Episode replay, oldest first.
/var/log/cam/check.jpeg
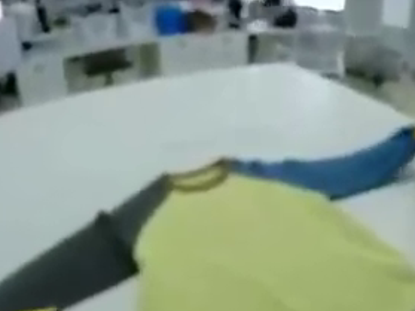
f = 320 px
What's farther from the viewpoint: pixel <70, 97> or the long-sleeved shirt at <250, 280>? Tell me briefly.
Pixel <70, 97> is the more distant one.
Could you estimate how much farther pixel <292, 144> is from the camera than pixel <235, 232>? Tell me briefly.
Something like 244 millimetres.
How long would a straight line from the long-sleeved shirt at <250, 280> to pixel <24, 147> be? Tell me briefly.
I'd say 699 millimetres.
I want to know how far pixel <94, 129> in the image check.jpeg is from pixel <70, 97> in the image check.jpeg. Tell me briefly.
~393 millimetres
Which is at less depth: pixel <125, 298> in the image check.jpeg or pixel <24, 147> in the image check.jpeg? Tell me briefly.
Pixel <125, 298> in the image check.jpeg is in front.
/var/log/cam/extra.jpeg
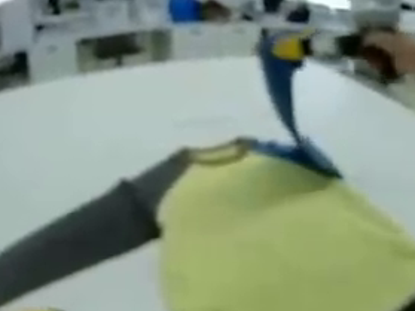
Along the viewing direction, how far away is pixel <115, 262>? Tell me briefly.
About 381 millimetres.
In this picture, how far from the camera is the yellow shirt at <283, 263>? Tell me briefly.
I'd estimate 375 millimetres.
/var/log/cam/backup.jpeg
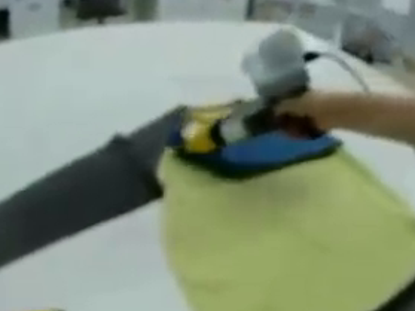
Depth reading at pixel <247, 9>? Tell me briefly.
Roughly 2758 millimetres from the viewpoint.
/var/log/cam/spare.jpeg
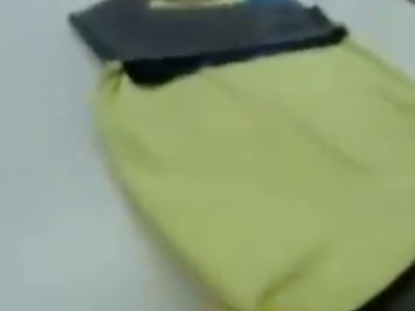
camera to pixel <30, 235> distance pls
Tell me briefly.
Close to 171 millimetres.
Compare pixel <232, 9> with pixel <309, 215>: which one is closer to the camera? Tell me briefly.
Pixel <309, 215> is the nearer one.
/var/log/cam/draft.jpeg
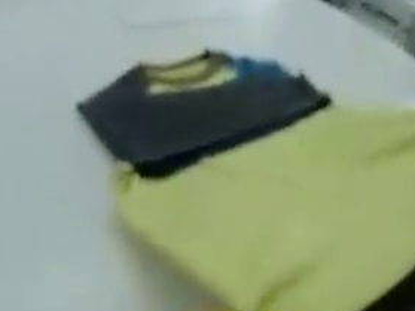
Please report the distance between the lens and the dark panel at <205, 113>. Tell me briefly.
364 millimetres.
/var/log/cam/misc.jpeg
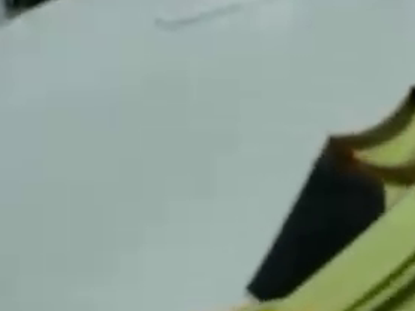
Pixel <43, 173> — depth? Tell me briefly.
Estimated at 244 millimetres.
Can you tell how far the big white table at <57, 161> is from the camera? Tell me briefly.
Somewhere near 252 millimetres.
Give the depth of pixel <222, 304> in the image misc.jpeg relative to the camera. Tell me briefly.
About 152 millimetres.
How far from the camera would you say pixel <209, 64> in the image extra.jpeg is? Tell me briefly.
It's about 1226 millimetres away.
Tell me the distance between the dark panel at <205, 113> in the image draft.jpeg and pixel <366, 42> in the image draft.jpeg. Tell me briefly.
It's about 624 millimetres.
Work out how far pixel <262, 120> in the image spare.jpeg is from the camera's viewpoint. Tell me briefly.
That's 257 millimetres.
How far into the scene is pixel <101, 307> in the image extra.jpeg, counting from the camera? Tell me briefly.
Pixel <101, 307> in the image extra.jpeg sits about 321 millimetres away.
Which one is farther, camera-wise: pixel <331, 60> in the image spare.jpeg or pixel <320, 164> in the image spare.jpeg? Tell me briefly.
The more distant is pixel <331, 60> in the image spare.jpeg.
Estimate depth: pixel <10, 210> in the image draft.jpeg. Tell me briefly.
Its depth is about 266 millimetres.
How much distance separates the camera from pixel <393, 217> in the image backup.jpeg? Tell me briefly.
Roughly 390 millimetres from the viewpoint.
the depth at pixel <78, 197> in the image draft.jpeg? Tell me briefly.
It's roughly 289 millimetres from the lens.
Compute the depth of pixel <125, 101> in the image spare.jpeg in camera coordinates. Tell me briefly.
That's 242 millimetres.
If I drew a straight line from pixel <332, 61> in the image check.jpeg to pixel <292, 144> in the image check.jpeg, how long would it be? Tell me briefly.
~2170 millimetres
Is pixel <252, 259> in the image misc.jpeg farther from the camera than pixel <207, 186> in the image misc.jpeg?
No.
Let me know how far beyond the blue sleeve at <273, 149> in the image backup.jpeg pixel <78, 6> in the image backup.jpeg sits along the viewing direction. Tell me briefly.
2366 millimetres farther.
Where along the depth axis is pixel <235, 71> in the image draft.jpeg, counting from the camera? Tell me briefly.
Its depth is about 455 millimetres.
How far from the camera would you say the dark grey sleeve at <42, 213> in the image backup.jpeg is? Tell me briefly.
Looks like 348 millimetres.
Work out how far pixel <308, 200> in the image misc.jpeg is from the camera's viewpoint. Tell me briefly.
It's roughly 185 millimetres from the lens.
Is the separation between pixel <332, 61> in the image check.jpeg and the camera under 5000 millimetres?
Yes.
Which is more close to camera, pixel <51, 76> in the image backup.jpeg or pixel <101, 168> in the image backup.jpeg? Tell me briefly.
The nearer one is pixel <101, 168> in the image backup.jpeg.
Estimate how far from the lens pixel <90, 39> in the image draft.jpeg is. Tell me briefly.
532 millimetres or so.
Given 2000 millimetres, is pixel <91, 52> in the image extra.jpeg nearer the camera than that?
No.
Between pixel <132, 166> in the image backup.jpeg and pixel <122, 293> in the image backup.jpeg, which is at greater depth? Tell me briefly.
Farther: pixel <132, 166> in the image backup.jpeg
